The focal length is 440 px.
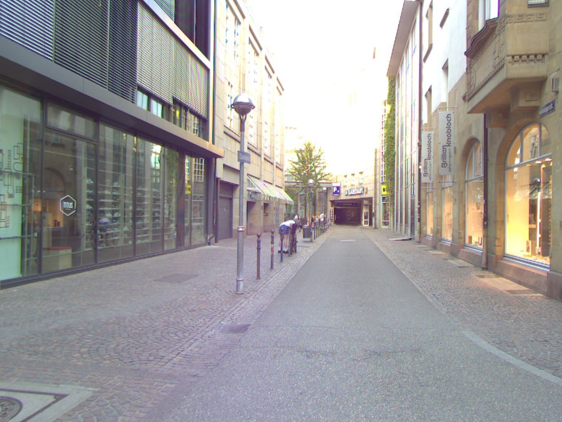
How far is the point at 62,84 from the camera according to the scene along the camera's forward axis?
9019mm

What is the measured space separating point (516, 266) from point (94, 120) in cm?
1043

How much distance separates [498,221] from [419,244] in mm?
8259

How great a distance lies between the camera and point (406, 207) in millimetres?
27016

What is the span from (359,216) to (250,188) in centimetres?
2795

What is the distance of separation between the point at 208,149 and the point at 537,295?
13670mm

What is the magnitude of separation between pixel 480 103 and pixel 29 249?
38.0 ft

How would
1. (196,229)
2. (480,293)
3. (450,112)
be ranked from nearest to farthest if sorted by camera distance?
(480,293), (450,112), (196,229)

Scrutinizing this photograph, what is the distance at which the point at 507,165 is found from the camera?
36.6 ft

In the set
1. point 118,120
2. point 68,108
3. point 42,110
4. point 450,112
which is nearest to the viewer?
point 42,110

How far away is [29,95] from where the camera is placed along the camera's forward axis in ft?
30.6

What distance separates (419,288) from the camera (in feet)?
28.6

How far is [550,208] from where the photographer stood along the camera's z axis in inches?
312

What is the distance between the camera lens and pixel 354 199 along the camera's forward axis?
60.7m

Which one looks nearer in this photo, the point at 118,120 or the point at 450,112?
the point at 118,120

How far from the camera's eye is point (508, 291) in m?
8.30

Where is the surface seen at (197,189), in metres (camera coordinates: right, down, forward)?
(-3.78, -0.93, 20.10)

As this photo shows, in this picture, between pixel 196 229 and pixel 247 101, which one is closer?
pixel 247 101

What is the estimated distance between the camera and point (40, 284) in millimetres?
8409

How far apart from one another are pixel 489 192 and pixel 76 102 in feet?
34.1

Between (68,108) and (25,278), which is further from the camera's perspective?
(68,108)

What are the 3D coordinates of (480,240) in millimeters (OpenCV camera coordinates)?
(5268, 755, 11811)

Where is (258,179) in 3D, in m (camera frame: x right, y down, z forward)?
(-1.56, -2.08, 30.84)
